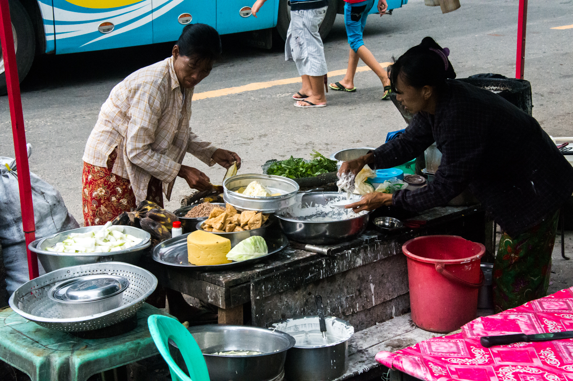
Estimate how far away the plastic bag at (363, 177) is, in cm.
328.1
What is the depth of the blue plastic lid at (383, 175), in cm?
359.4
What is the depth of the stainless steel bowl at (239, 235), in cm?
277.0
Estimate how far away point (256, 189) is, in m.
2.98
